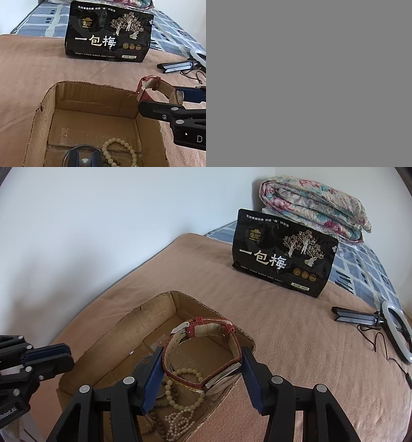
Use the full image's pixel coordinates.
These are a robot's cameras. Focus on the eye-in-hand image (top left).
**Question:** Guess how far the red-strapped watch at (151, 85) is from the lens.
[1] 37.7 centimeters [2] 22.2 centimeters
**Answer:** [2] 22.2 centimeters

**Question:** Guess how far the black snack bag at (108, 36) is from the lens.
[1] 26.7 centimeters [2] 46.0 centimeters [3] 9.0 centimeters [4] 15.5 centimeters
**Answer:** [2] 46.0 centimeters

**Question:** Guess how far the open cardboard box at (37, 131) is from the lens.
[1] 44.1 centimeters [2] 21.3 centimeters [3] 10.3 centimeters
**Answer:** [2] 21.3 centimeters

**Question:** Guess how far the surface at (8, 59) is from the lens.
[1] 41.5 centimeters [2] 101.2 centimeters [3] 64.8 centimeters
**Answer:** [1] 41.5 centimeters

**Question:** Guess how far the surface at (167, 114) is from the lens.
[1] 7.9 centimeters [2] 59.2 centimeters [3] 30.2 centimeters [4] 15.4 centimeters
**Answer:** [4] 15.4 centimeters

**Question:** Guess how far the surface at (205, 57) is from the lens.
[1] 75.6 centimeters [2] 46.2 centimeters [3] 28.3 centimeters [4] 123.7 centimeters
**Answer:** [1] 75.6 centimeters

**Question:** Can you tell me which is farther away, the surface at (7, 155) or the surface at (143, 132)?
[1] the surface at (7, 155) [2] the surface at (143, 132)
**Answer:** [2] the surface at (143, 132)

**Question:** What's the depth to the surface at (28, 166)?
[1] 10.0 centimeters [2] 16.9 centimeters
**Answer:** [2] 16.9 centimeters

